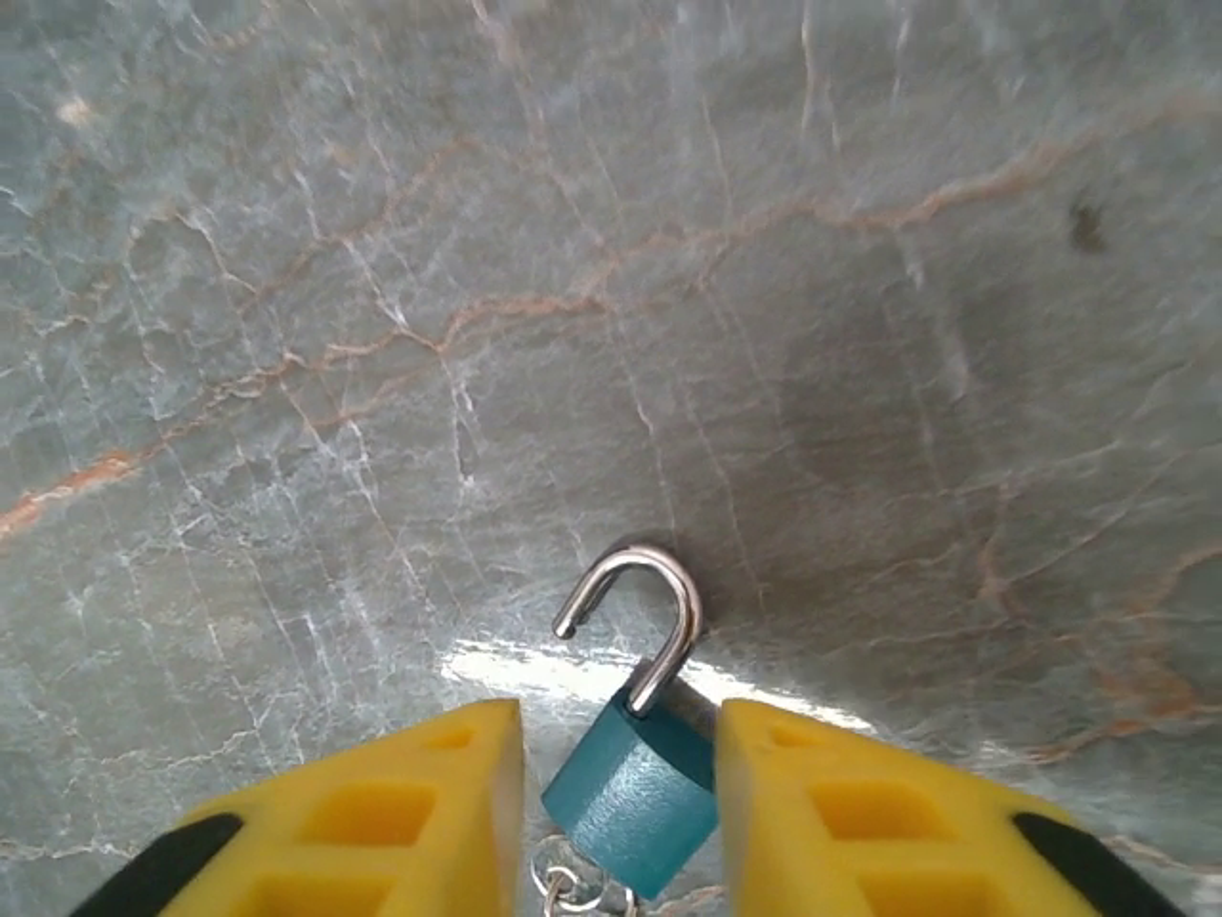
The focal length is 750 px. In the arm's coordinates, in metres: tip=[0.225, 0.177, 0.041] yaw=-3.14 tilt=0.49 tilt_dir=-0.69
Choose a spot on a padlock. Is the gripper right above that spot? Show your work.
Padlock: pixel (634, 812)
Spot straight below the gripper: (683, 654)
Offset right in the image ≈ -0.005 m
Offset up in the image ≈ -0.023 m
Image right, in the arm's axes = (cos(yaw), sin(yaw)) = (cos(-3.14), sin(-3.14)) = (-1.000, -0.002)
Image up, in the arm's axes = (-sin(yaw), cos(yaw)) = (0.002, -1.000)
Move = offset right × image right + offset up × image up = -0.005 × (-1.000, -0.002) + (-0.023) × (0.002, -1.000) = (0.005, 0.023) m
Target = tip + move = (0.225, 0.177) + (0.005, 0.023) = (0.230, 0.200) m
Length of the move = √(0.005² + 0.023²) = 0.024 m
Lined up (within 0.02 m)? 0.024 ≥ 0.02, so no
